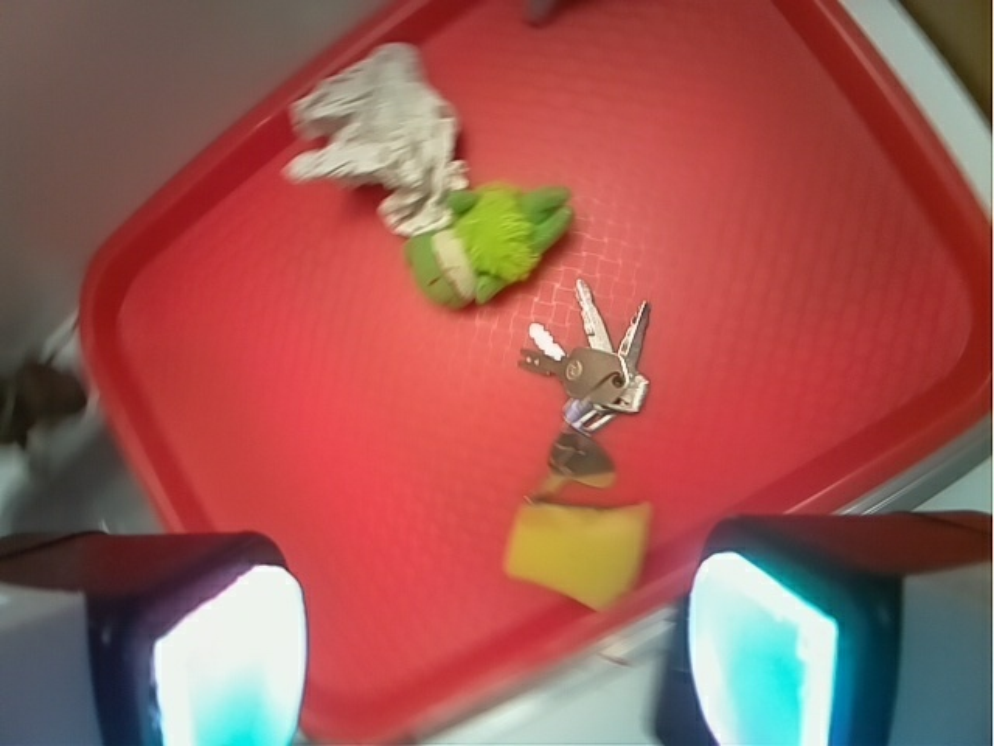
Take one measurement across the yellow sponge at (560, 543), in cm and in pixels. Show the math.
True size ≈ 5.5 cm
Opposite edges: (512, 532), (641, 561)
Size in the image = √((641 - 512)² + (561 - 532)²) = 132 px
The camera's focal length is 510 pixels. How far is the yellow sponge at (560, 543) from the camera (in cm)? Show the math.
Distance = focal length · true size / size in the image = 510 · 5.5 / 132 = 21.2 cm
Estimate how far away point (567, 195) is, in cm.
21.5
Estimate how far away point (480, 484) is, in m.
0.240
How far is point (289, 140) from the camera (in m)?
0.256
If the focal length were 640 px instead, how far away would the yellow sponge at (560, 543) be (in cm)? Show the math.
Distance = focal length · true size / size in the image = 640 · 5.5 / 132 = 26.7 cm
